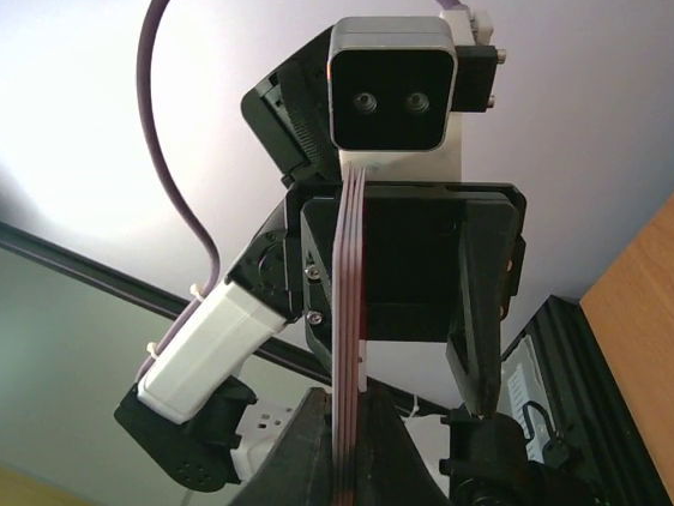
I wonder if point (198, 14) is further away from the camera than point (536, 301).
No.

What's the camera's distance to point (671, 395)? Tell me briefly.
About 15.4 in.

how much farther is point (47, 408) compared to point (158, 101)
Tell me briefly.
Close to 22.5 in.

